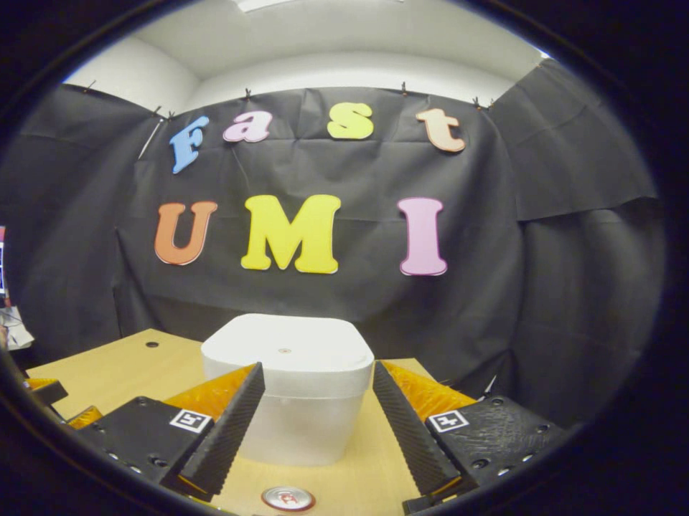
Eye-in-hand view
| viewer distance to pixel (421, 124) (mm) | 794 |
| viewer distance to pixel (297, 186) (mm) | 790 |
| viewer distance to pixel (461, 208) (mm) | 742 |
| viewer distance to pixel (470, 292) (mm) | 742 |
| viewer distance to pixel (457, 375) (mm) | 707 |
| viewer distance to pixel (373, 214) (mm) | 781 |
